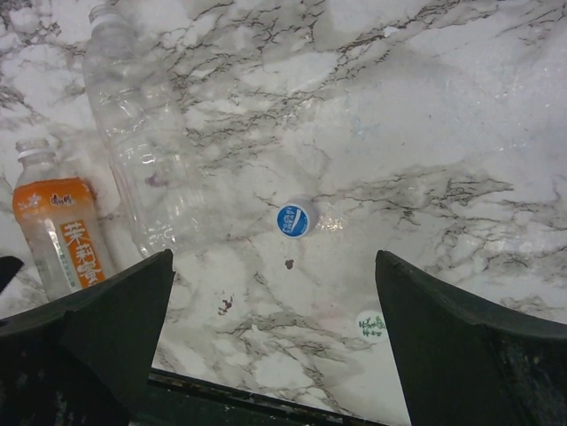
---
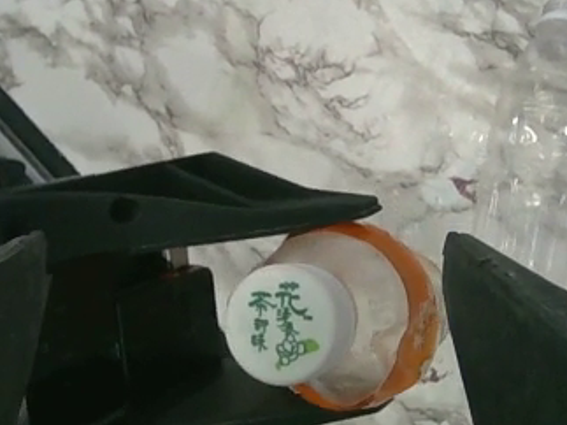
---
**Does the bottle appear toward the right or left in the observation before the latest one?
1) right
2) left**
2) left

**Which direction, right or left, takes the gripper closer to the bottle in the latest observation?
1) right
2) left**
1) right

